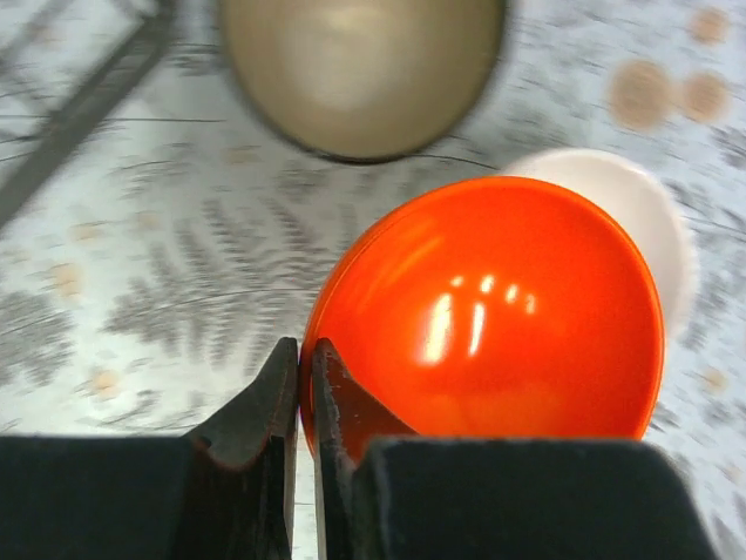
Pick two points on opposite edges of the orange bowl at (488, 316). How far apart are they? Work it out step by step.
Physical span: about 10.3 cm
Opposite edges: (311, 317), (660, 304)
Span in the image = sqrt((660 - 311)^2 + (317 - 304)^2) = 349 px
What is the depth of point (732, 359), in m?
0.319
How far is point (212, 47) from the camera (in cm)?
25.6
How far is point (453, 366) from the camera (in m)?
0.173
